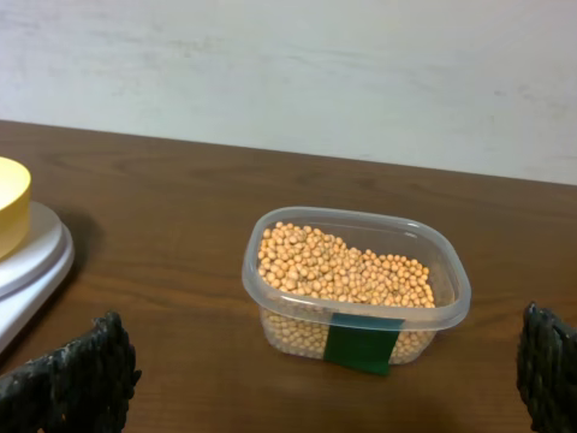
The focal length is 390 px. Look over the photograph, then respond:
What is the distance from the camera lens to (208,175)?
1.757 feet

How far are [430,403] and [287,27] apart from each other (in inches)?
18.67

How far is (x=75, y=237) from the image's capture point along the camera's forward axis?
1.315 feet

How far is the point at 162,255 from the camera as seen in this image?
1.258 feet

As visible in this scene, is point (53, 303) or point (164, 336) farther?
point (53, 303)

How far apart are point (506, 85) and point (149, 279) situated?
549 mm

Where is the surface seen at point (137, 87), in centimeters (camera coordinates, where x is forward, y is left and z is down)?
(57.0, 21.4, -18.4)

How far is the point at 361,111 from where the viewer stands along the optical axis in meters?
0.579

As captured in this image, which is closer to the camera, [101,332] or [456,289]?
[101,332]

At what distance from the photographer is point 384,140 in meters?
0.601

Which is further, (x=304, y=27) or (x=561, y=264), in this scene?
(x=304, y=27)

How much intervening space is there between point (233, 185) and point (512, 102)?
43.5 centimetres

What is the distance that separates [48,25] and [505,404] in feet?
2.181

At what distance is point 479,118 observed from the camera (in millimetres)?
580

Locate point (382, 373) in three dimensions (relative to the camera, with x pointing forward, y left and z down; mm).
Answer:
(280, -69, 114)

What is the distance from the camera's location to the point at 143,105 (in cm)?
58.4

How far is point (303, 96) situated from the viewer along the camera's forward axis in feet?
1.871
